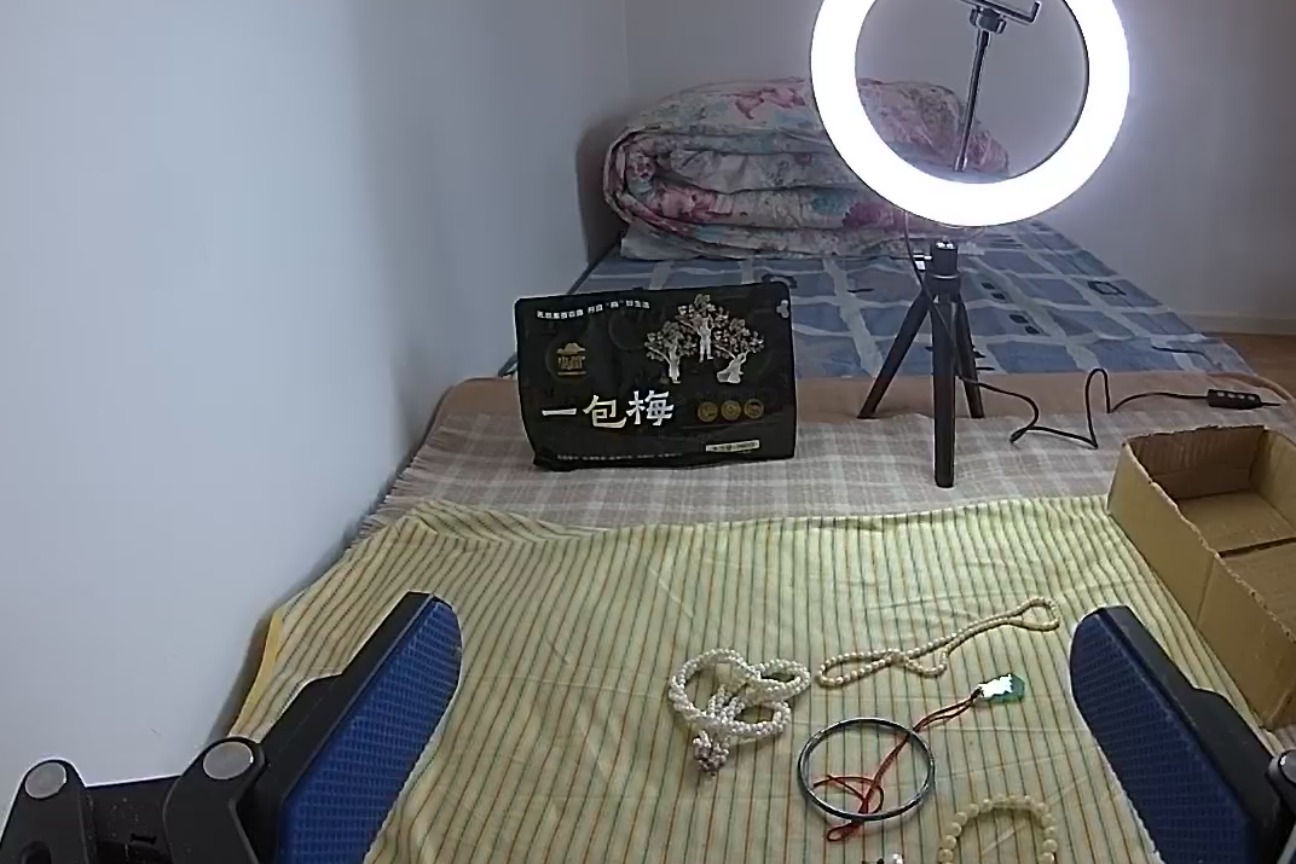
object width the black snack bag seen at (623, 376)	14.8 centimetres
true length of the black snack bag seen at (623, 376)	23.3 centimetres
estimated 3D distance, the black snack bag seen at (623, 376) to the tripod seen at (938, 299)	27.5 centimetres
viewer distance to the black snack bag seen at (623, 376)	61.8 centimetres
